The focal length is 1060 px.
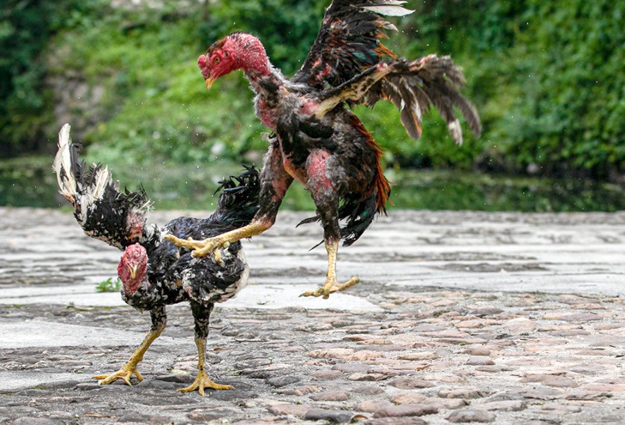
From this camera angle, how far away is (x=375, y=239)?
8.89m

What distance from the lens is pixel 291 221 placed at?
35.5 feet

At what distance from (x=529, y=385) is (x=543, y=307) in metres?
1.71

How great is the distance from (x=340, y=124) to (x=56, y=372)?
150 cm

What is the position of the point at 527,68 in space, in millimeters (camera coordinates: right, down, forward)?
(3450, -2312, 17126)

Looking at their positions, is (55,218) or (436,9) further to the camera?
(436,9)

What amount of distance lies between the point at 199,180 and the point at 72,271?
29.5 ft

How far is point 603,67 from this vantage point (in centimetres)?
1562

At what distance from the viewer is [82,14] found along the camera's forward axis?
73.0ft

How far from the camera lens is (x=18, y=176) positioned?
659 inches

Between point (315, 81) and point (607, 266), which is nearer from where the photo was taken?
point (315, 81)

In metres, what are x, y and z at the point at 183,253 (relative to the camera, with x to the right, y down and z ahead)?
(-0.48, 0.15, 3.95)

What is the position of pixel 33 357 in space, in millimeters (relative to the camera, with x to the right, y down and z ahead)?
(-1150, 596, 4342)

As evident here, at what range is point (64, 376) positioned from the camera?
159 inches

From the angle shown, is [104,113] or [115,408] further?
[104,113]

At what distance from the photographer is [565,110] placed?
1588 centimetres

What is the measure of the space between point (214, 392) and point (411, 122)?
55.4 inches

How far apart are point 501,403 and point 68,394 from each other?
1494 mm

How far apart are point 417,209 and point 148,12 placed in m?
11.8

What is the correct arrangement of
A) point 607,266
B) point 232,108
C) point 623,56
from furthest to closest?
point 232,108, point 623,56, point 607,266

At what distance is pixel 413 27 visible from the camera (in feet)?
62.8

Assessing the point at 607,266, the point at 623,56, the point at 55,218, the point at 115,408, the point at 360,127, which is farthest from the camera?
the point at 623,56

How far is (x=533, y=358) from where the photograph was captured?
13.8ft
